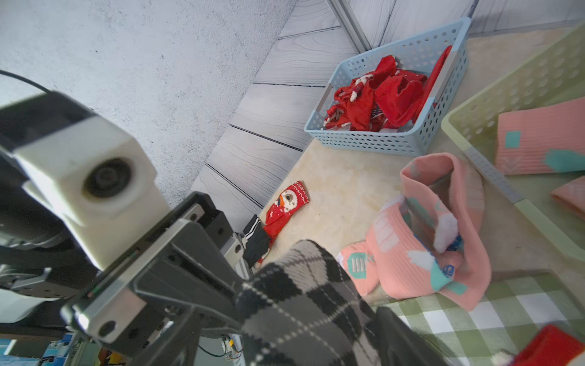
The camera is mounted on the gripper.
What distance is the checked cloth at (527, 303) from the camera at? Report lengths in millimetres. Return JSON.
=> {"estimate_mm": 215}
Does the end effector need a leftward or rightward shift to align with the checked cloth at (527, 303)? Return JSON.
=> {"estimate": "right"}
